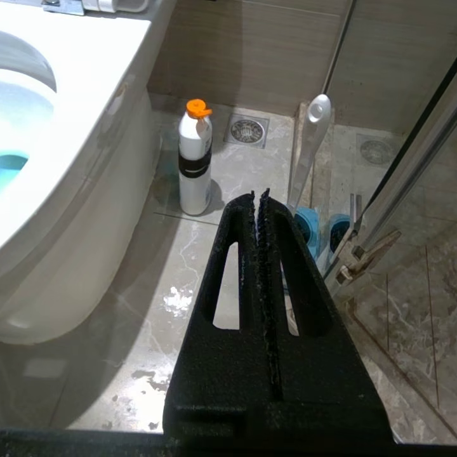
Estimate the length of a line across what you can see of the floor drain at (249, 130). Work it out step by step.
True size ≈ 9.5 cm
Edge pixels: (228, 127), (265, 133)
Apparent size = √((265 − 228)² + (133 − 127)²) = 37 px
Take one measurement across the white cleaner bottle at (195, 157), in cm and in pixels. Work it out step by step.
True size ≈ 5.8 cm
Edge pixels: (178, 157), (211, 157)
Apparent size = 211 − 178 = 33 px
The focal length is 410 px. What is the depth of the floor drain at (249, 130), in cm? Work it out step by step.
Distance from the camera = focal length × true size ÷ apparent size = 410 × 9.5 ÷ 37 = 105.3 cm
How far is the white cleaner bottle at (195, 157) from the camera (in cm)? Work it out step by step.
Distance from the camera = focal length × true size ÷ apparent size = 410 × 5.8 ÷ 33 = 72.1 cm
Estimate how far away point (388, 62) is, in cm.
85.5
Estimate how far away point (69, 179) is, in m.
0.427
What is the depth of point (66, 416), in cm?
66.1
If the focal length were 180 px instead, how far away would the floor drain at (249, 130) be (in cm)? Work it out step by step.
Distance from the camera = focal length × true size ÷ apparent size = 180 × 9.5 ÷ 37 = 46.2 cm
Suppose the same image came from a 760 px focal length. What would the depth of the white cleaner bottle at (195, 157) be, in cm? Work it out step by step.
Distance from the camera = focal length × true size ÷ apparent size = 760 × 5.8 ÷ 33 = 133.6 cm
